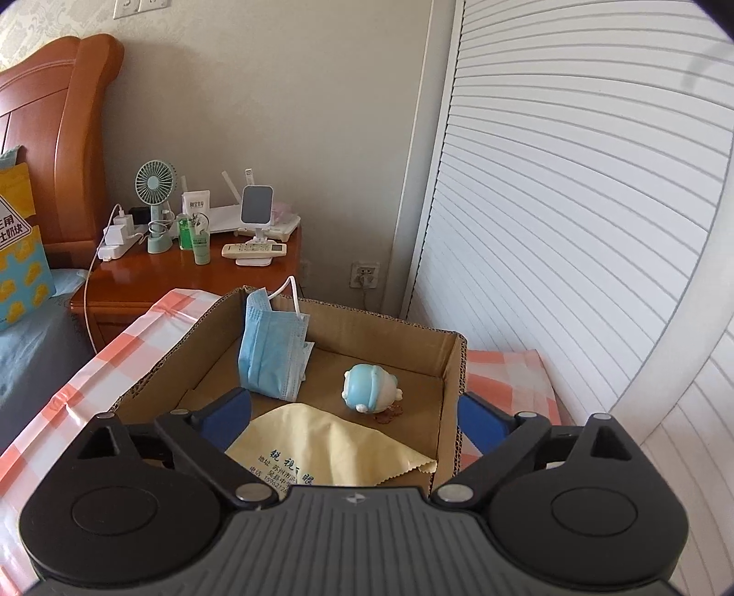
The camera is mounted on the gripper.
### Tell me: point (x=622, y=445) or point (x=144, y=124), which is nearer the camera? Reply in plain English.
The nearer one is point (x=622, y=445).

### Where along the depth axis is point (x=418, y=25), counting from the camera? Measure in centimetres. Reply in plain English.
Roughly 61.5 cm.

### Report the depth value at the blue mask at (x=270, y=347). Measure in centimetres. Reply in plain English.
That's 29.9 cm.

### Depth ordering question: the small blue toy at (x=368, y=388) in front of the yellow cloth at (x=321, y=449) relative to the camera?
Nope

### I want to know how far point (x=621, y=158) is from the camera. Measure in centimetres. Reply in plain English.
Estimated at 25.8 cm.

